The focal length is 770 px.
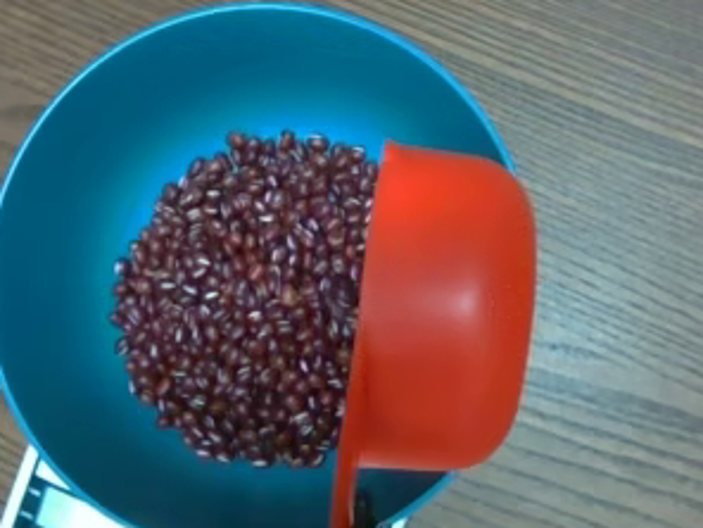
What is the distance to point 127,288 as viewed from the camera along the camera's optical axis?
11.33 inches

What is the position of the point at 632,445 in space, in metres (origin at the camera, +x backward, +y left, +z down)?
(-0.312, -0.117, 0.075)

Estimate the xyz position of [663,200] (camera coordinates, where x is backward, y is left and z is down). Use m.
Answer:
(-0.325, -0.132, -0.026)

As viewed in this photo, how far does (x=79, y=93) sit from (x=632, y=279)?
0.224 m

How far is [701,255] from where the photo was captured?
0.321 metres

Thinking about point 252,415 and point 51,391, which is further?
point 252,415

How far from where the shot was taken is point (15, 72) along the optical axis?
1.174 ft

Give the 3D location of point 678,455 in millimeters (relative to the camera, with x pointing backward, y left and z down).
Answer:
(-310, -135, 79)

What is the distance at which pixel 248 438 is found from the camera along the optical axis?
27.2cm

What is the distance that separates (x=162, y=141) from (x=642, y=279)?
200 millimetres

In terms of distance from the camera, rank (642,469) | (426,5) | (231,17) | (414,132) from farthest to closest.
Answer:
(426,5) > (642,469) > (414,132) > (231,17)

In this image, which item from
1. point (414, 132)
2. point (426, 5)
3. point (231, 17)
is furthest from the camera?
point (426, 5)

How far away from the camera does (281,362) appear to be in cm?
26.9

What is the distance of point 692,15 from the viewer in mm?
335

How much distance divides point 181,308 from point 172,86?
0.252 ft

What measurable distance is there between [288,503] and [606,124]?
0.673 ft

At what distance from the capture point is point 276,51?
260mm

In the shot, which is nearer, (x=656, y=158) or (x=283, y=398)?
(x=283, y=398)

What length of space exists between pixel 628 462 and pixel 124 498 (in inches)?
7.89

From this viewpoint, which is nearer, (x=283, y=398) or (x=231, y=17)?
(x=231, y=17)

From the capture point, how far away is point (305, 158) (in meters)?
0.292

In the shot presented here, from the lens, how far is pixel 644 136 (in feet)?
1.081

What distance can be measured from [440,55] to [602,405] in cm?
16.4
